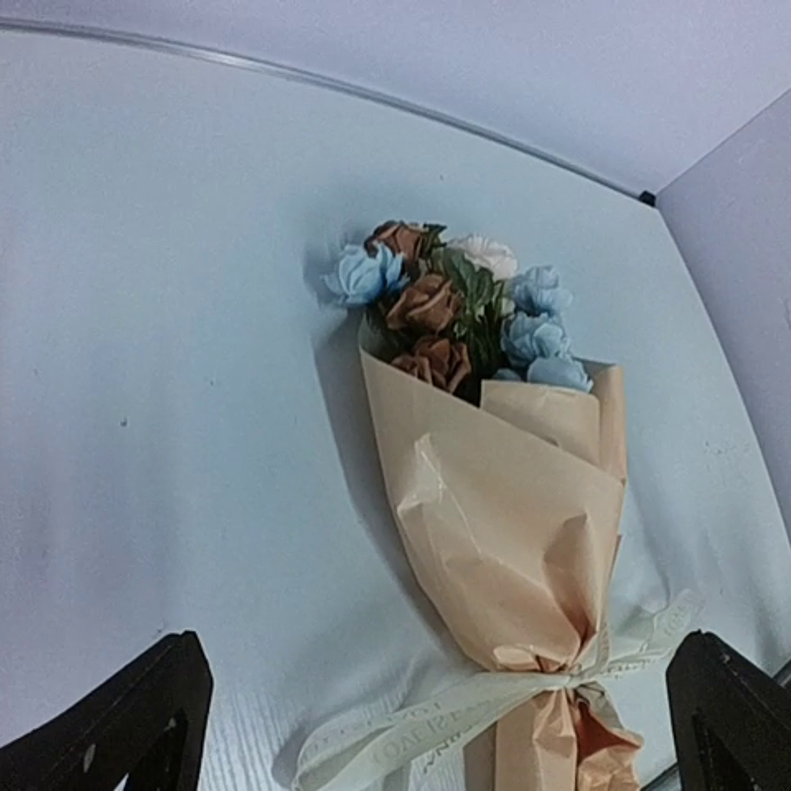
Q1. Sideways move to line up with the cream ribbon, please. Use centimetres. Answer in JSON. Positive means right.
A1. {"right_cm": -5.6}

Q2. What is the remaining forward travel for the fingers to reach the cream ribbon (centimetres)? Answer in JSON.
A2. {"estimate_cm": 8.9}

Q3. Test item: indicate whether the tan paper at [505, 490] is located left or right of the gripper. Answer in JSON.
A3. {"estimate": "right"}

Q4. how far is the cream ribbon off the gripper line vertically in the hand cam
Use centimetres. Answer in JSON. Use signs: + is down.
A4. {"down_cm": 21.9}

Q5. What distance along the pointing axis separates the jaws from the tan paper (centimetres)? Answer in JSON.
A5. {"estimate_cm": 19.5}

